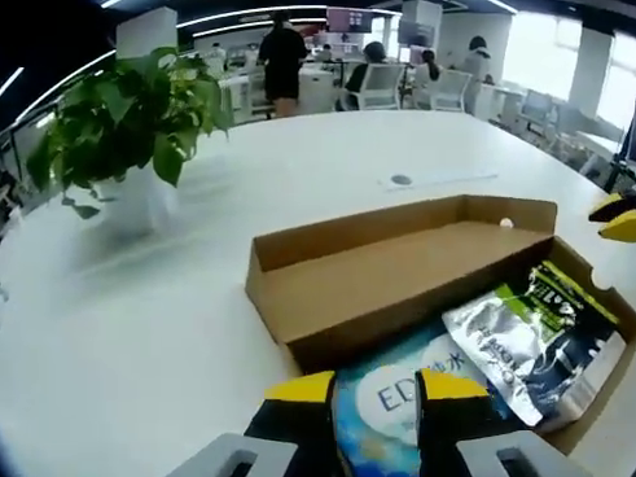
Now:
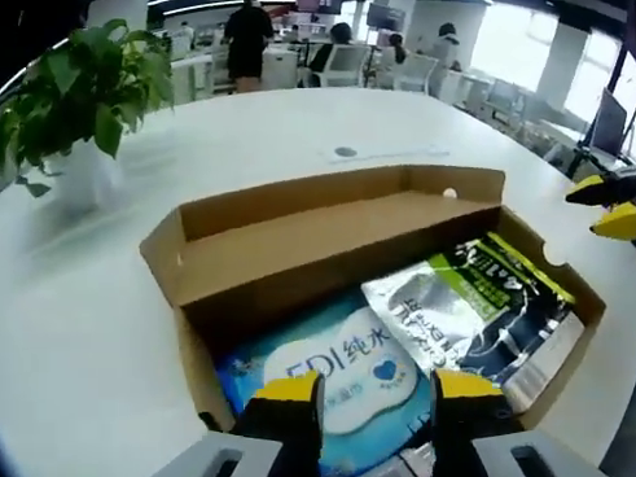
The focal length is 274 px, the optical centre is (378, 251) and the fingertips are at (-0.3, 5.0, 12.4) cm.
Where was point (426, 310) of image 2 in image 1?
[497, 335]
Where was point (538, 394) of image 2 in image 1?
[587, 406]
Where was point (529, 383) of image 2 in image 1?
[581, 396]
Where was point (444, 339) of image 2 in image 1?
[512, 360]
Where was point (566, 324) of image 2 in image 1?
[611, 343]
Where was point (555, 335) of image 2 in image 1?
[601, 353]
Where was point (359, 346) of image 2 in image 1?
[440, 370]
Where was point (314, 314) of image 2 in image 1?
[399, 341]
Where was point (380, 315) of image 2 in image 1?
[458, 341]
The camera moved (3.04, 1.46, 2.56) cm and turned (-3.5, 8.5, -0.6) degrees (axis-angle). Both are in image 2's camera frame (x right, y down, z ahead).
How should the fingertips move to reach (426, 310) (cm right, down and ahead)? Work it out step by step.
In image 1: (497, 335)
Lens distortion: too large to triangulate
Depth ≈ 19.0 cm
Right of the camera ≈ 3.5 cm
Down from the camera ≈ 4.2 cm
From the fingertips = (right, down, depth) − fingertips = (3.5, 4.2, 19.0) − (-0.3, 5.0, 12.4) = (3.8, -0.8, 6.6) cm
Between the fingers? no
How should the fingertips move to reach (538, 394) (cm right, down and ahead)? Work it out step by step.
In image 1: (587, 406)
Lens distortion: too large to triangulate
Depth ≈ 14.4 cm
Right of the camera ≈ 10.9 cm
Down from the camera ≈ 9.7 cm
From the fingertips = (right, down, depth) − fingertips = (10.9, 9.7, 14.4) − (-0.3, 5.0, 12.4) = (11.2, 4.7, 2.0) cm
Between the fingers? no
